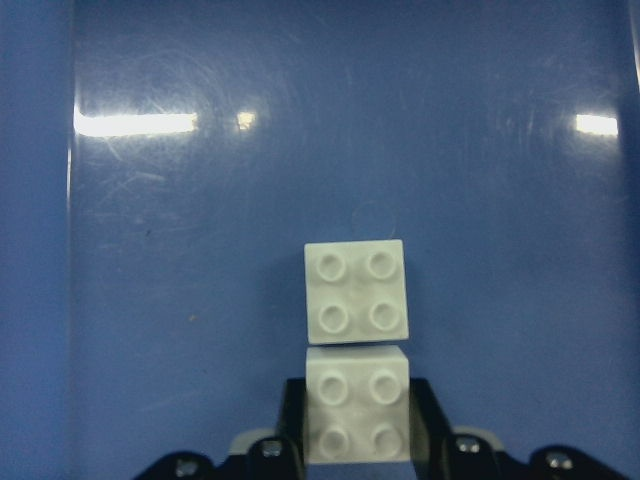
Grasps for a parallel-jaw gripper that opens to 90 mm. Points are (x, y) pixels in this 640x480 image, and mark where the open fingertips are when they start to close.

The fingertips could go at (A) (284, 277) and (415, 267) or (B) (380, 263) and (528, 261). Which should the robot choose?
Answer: A

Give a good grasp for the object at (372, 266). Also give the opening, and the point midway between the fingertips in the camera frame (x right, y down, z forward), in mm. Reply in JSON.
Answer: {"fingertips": [[274, 293], [426, 289]], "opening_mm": 53, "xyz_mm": [10, 18, 161]}

